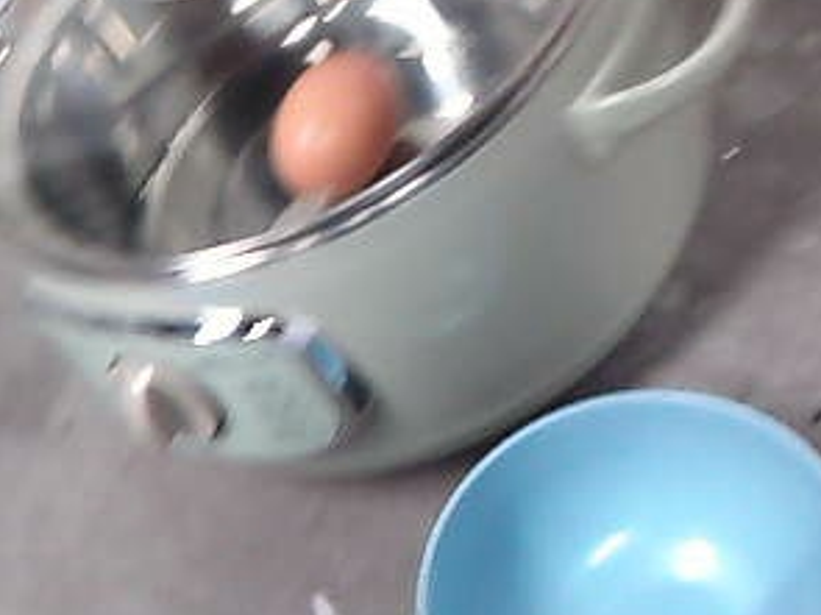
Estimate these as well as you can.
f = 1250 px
| the egg real width | 44 mm. |
| depth reading for the egg | 439 mm. |
| measured depth of the plate | 380 mm. |
